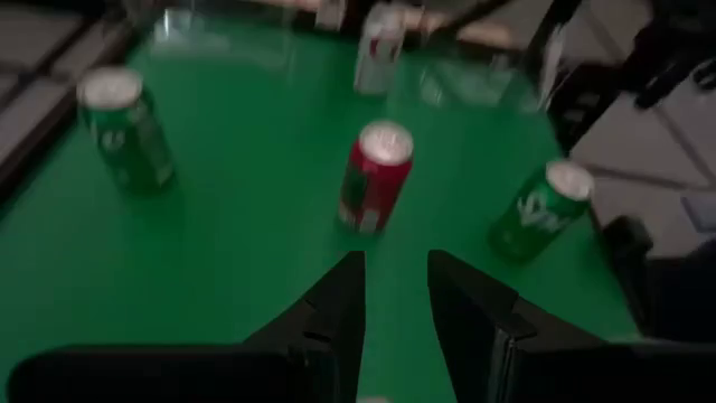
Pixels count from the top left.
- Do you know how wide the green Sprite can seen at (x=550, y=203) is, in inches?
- About 2.4in, judging by the image.
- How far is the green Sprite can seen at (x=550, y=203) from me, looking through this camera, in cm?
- About 37.3cm.
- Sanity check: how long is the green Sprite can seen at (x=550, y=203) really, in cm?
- Probably 13.6cm.
